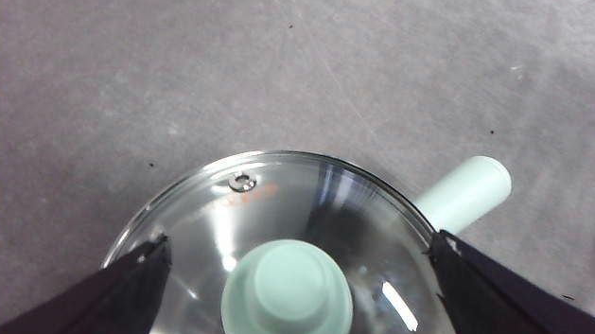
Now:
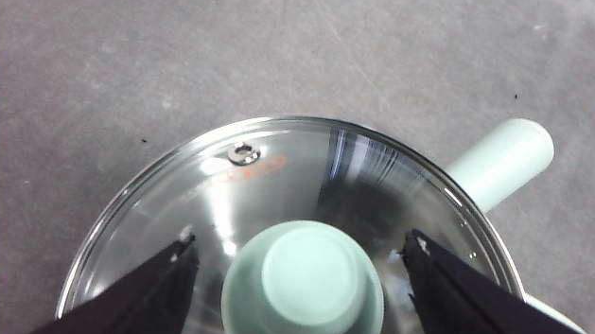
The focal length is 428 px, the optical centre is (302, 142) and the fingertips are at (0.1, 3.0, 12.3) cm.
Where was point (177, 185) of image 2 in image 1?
[184, 207]
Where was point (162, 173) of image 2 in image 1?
[173, 197]
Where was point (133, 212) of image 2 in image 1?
[149, 229]
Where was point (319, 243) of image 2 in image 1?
[299, 257]
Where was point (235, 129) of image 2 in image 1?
[235, 160]
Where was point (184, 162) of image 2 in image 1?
[192, 188]
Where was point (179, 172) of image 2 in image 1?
[186, 196]
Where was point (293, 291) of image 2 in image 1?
[278, 294]
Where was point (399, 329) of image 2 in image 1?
[371, 330]
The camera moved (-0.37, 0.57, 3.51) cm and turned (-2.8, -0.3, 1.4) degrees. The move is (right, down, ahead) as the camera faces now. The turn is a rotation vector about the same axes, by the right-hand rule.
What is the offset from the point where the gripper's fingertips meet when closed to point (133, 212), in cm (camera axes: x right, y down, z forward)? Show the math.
Match in image 1: (149, 229)
Lens distortion: small
With the camera's turn undone = (149, 229) rotated by (2.8, 0.3, -1.4) degrees = (155, 211)
Shift in x = 155 - 133 = 22 px
Pixels from centre = 155 - 302 = -147 px
Depth = (focal length * move right - pixels from centre * move ahead) / shift = (428 * (-0.37) - (-147) * 3.51) / 22 = (-158.36 - (-515.97)) / 22 = 357.61 / 22 = 16.3 cm
Right of the camera = (x - centre x) * depth / focal length = (133 - 302) * 16.3 / 428 = -6.4 cm
Down from the camera = (y - centre y) * depth / focal length = (212 - 142) * 16.3 / 428 = 2.7 cm
Offset = (right, down, depth) - fingertips = (-6.4, 2.7, 16.3) - (0.1, 3.0, 12.3) = (-6.5, -0.3, 4.0) cm
Between the fingers? no
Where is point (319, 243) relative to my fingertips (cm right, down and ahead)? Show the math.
Match in image 1: (299, 257)
Lens distortion: small
With the camera's turn undone = (299, 257) rotated by (2.8, 0.3, -1.4) degrees = (304, 235)
Shift in x = 304 - 319 = -15 px
Pixels from centre = 304 - 302 = 2 px
Depth = (focal length * move right - pixels from centre * move ahead) / shift = (428 * (-0.37) - 2 * 3.51) / (-15) = (-158.36 - 7.02) / (-15) = -165.38 / (-15) = 11.0 cm
Right of the camera = (x - centre x) * depth / focal length = (319 - 302) * 11.0 / 428 = 0.4 cm
Down from the camera = (y - centre y) * depth / focal length = (243 - 142) * 11.0 / 428 = 2.6 cm
Offset = (right, down, depth) - fingertips = (0.4, 2.6, 11.0) - (0.1, 3.0, 12.3) = (0.3, -0.4, -1.3) cm
Between the fingers? yes
